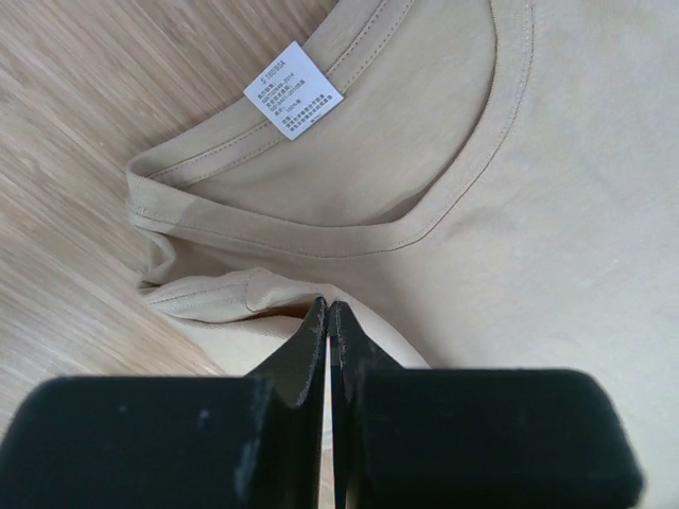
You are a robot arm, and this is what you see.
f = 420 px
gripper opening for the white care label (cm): 3.1
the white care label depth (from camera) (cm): 17.7
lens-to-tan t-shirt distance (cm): 22.0
